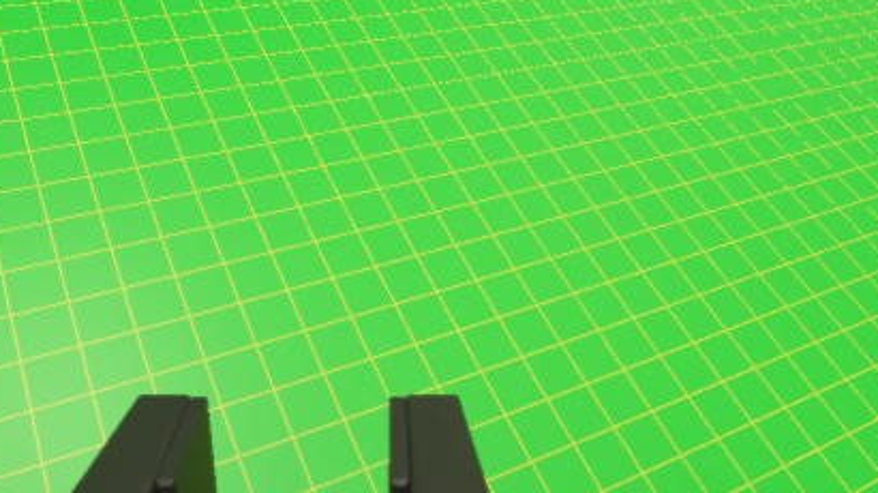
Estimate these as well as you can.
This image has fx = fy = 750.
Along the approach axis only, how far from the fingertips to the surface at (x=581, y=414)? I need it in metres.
0.027 m.

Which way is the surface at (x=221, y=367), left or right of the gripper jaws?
Left.

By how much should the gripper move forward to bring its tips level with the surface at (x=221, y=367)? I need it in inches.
1.0 in.

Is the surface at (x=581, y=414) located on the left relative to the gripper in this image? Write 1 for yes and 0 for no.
0

